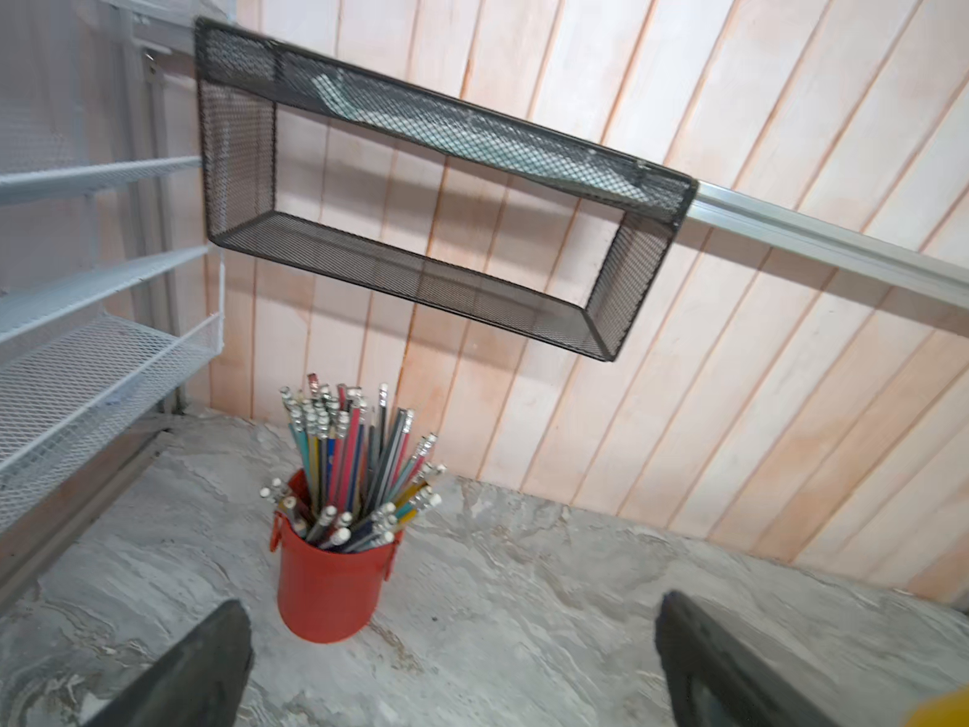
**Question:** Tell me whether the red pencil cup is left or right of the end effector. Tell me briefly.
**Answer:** From what I can see, left.

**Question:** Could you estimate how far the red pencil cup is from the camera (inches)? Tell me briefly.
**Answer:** Roughly 12.3 inches from the viewpoint.

